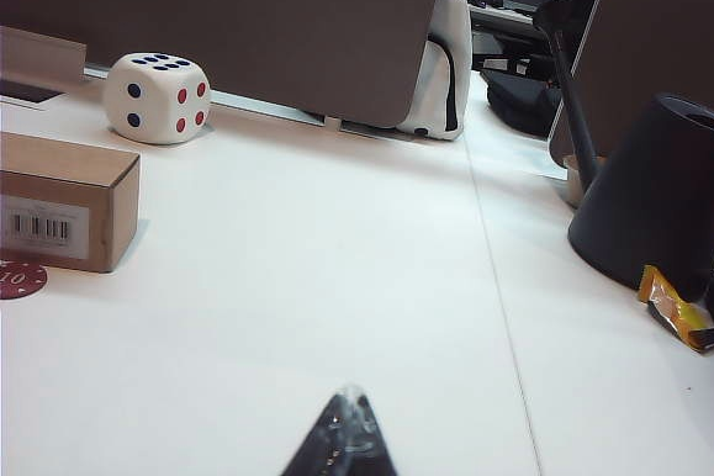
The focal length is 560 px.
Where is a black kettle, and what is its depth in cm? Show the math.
Location: (656, 204)
Edges: (570, 239), (679, 98)
Size in pixels = √((679 − 570)² + (239 − 98)²) = 178 px
True size ≈ 18.0 cm
Distance = focal length × true size / size in pixels = 560 × 18.0 / 178 = 56.6 cm
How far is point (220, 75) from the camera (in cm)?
74.9
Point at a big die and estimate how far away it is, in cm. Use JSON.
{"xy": [157, 93], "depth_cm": 58.2}
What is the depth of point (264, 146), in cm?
67.5
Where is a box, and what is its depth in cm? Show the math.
Location: (69, 195)
Edges: (56, 265), (73, 144)
Size in pixels = √((73 − 56)² + (265 − 144)²) = 122 px
True size ≈ 8.7 cm
Distance = focal length × true size / size in pixels = 560 × 8.7 / 122 = 39.9 cm
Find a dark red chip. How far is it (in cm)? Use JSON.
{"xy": [22, 279], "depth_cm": 36.7}
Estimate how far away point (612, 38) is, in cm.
71.7
